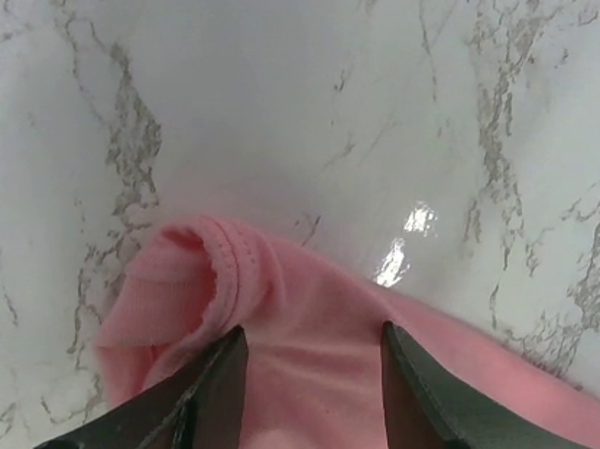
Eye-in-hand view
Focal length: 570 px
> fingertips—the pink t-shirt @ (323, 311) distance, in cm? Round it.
1 cm
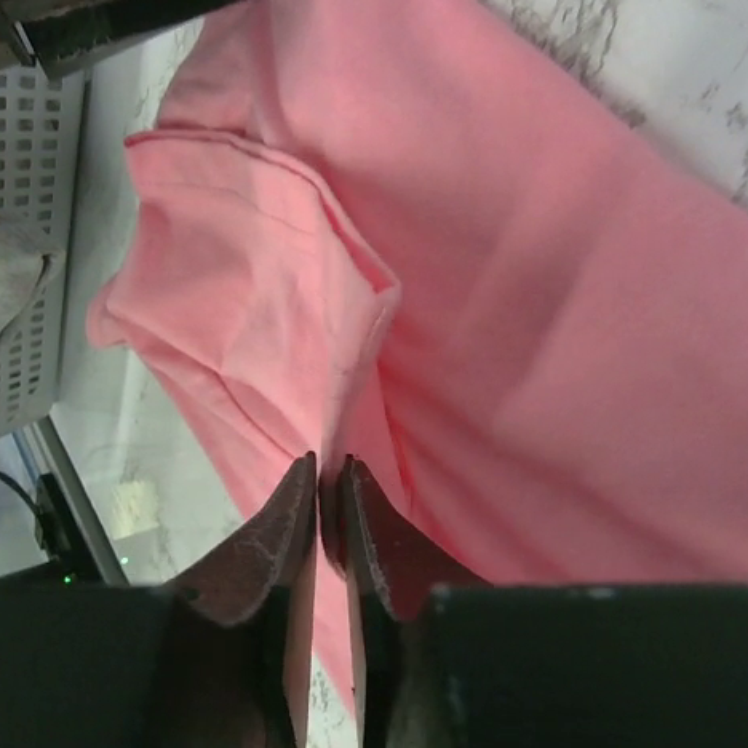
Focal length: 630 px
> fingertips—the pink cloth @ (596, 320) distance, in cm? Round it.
7 cm
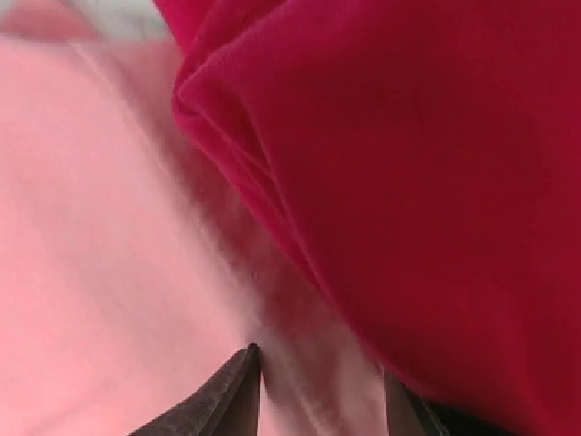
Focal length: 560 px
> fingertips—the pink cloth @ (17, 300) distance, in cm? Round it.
11 cm
